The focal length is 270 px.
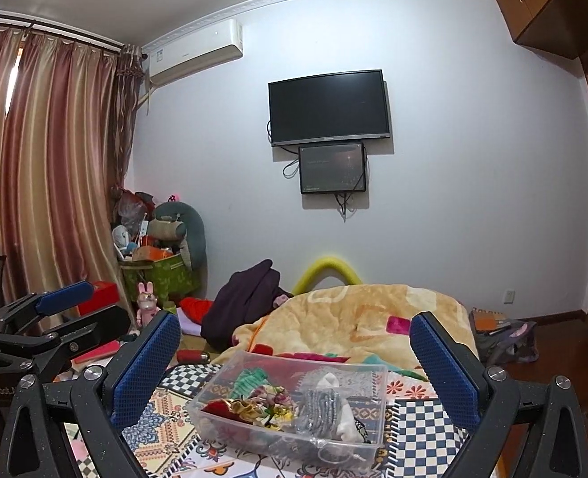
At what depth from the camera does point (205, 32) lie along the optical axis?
1562 millimetres

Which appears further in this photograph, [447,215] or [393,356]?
[447,215]

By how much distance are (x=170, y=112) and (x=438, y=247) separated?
86.64 inches

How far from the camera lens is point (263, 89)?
166.6cm

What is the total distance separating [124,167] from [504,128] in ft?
9.40

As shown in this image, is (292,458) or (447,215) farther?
(447,215)

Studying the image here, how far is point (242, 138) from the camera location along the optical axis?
1772 millimetres

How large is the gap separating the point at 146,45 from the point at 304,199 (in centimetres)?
208.1

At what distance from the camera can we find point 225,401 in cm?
30.1

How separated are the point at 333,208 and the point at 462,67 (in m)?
1.30

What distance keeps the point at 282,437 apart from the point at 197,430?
145 mm

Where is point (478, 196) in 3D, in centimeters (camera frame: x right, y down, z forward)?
(113.4, -26.1, 140.4)

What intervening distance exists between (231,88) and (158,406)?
1.93 meters

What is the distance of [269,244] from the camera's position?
6.064 ft

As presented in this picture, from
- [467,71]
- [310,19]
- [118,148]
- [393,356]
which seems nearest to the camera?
[393,356]

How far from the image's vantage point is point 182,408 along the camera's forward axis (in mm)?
389

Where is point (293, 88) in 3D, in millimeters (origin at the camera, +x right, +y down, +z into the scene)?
(-4, -941, 1541)

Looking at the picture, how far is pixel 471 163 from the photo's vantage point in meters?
1.38

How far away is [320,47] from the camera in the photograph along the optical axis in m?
1.50

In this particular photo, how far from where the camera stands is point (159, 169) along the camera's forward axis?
200.8cm

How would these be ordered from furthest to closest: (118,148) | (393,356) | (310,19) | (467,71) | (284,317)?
(118,148), (310,19), (467,71), (284,317), (393,356)

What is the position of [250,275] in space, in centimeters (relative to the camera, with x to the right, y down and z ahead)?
(-19.1, 16.2, 120.0)

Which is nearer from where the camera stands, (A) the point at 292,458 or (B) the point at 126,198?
(A) the point at 292,458
